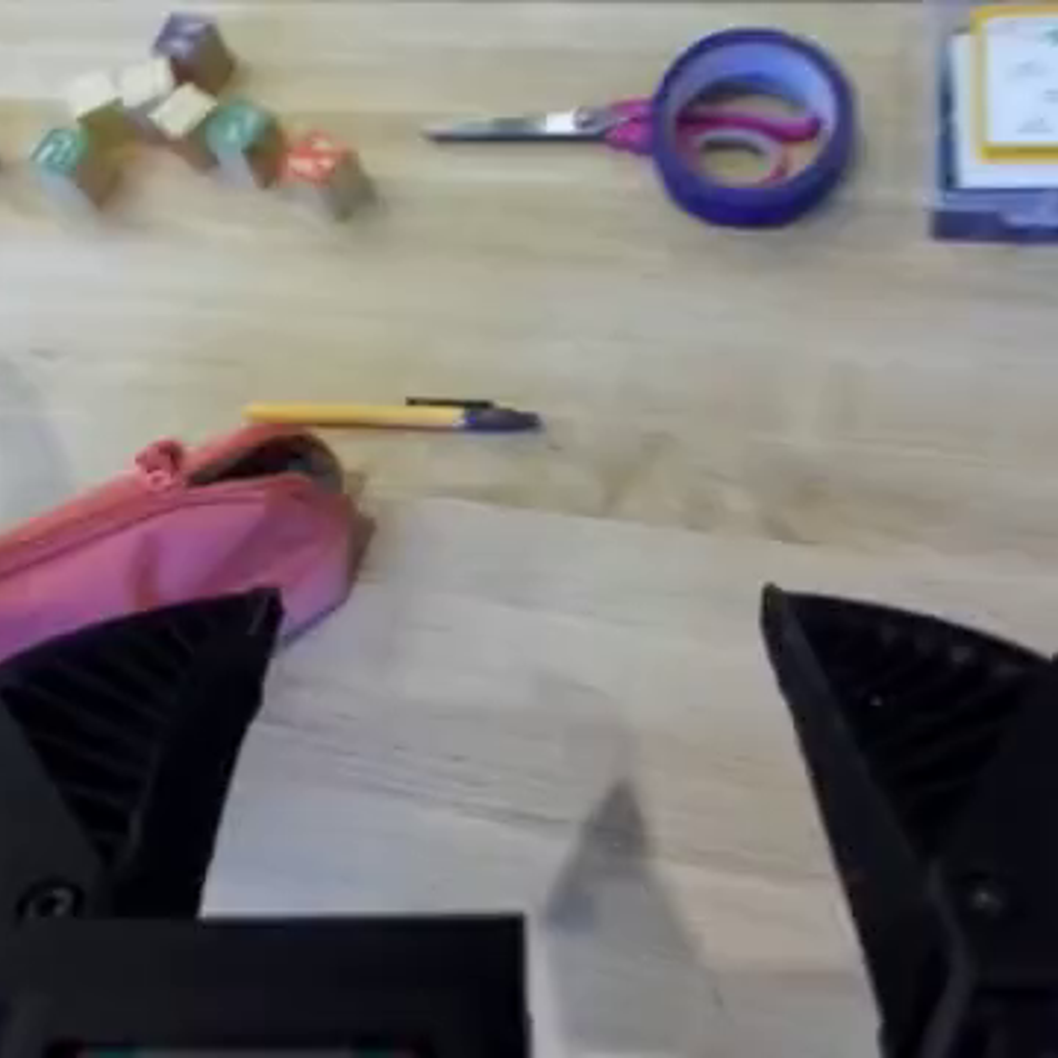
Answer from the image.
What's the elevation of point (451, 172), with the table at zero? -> Its height is 0.0 in.
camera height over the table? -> It's 17.3 in up.
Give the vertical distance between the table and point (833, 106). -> It's 1.2 in up.
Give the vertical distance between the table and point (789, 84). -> Its height is 0.7 in.
